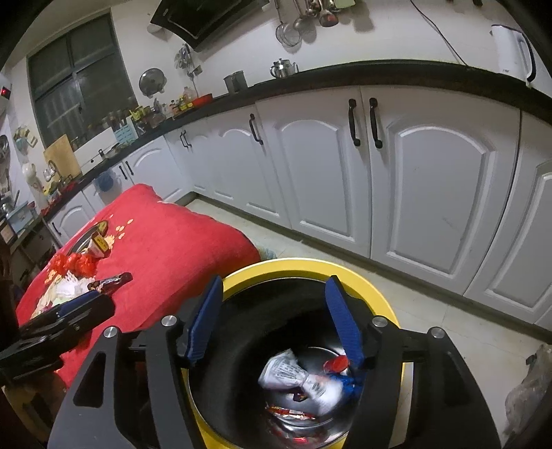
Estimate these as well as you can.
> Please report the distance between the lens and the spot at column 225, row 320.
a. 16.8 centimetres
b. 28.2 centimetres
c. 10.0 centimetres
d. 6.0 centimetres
b.
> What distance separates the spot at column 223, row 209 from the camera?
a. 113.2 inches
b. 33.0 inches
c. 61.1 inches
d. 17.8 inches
c.
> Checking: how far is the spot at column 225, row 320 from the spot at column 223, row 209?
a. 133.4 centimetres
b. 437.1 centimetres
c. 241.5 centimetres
a.
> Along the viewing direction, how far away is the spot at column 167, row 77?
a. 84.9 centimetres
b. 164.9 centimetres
b.
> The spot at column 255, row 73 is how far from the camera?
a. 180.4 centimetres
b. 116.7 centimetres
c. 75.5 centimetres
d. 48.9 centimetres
b.
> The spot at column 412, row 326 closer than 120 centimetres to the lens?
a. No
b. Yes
b.
